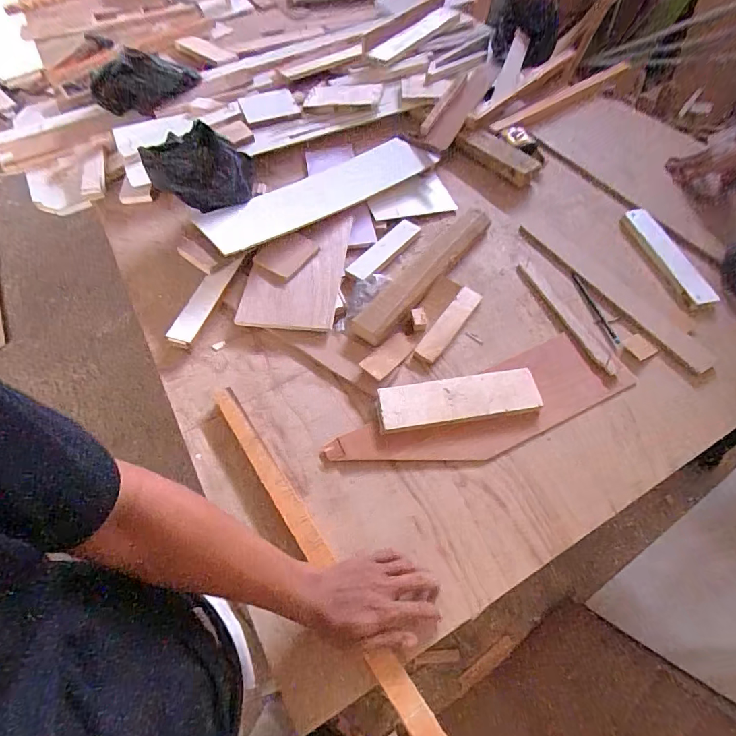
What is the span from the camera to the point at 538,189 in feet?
3.063

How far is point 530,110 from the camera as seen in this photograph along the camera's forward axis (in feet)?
3.479

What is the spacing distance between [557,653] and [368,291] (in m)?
1.025

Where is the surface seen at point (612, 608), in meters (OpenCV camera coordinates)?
(0.643, 0.632, 1.116)

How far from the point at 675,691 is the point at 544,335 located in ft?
2.725

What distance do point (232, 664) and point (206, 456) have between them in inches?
10.92

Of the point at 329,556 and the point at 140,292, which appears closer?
the point at 329,556

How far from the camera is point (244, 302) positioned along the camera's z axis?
76.7cm

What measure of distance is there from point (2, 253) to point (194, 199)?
1.706 metres

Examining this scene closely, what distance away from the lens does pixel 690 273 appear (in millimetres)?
794

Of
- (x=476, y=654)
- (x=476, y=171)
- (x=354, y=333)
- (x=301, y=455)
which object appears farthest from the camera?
(x=476, y=654)

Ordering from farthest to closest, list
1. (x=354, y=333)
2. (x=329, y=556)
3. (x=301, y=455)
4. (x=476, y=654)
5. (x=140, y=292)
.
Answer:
(x=476, y=654)
(x=140, y=292)
(x=354, y=333)
(x=301, y=455)
(x=329, y=556)

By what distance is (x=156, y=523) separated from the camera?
37.1 cm

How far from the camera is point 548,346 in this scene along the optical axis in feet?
2.390

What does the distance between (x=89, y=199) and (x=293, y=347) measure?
2.034 feet

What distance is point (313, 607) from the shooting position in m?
0.451

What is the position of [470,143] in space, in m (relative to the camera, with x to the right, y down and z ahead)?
(0.226, -0.493, 0.935)

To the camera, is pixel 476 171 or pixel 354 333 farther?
pixel 476 171

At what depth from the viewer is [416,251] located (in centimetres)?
83.7

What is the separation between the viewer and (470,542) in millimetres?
574

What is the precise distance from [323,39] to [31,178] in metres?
0.913

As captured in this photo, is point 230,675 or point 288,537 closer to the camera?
point 230,675

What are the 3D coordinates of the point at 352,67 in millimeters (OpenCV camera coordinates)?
(-40, -790, 1119)
